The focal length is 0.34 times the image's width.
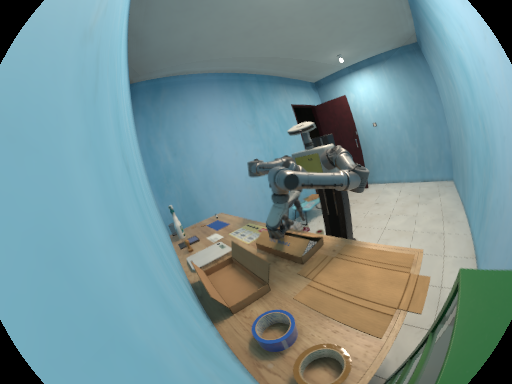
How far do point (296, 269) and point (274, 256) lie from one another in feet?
0.460

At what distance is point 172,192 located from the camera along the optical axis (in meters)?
1.877

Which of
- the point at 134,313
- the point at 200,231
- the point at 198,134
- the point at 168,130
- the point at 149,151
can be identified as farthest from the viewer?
the point at 198,134

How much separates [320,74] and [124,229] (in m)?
4.244

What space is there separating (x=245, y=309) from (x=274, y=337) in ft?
0.457

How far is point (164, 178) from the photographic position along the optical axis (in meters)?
1.824

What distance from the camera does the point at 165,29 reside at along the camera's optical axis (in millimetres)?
933

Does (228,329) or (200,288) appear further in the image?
(200,288)

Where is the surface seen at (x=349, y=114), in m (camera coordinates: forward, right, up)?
(2.903, 1.902, 1.576)

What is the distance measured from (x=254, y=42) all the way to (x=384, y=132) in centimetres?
293.8

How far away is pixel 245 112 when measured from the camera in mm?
2441

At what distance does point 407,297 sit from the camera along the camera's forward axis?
239 mm

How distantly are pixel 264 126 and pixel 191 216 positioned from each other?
1760 millimetres

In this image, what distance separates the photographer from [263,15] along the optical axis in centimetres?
112.0

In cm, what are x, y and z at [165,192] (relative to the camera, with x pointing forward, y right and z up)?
(183.0, -106.1, -0.6)

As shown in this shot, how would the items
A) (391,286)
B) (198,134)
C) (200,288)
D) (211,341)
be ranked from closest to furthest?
(211,341) < (391,286) < (200,288) < (198,134)

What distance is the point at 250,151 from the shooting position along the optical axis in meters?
2.483

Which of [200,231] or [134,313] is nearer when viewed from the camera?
[134,313]

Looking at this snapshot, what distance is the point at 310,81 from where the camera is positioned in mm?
3400

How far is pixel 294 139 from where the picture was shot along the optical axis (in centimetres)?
300.7

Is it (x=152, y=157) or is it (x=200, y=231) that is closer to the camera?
(x=200, y=231)

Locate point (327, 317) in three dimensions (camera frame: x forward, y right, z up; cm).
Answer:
(30.9, 17.0, -29.9)

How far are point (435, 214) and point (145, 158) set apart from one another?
3.688 metres
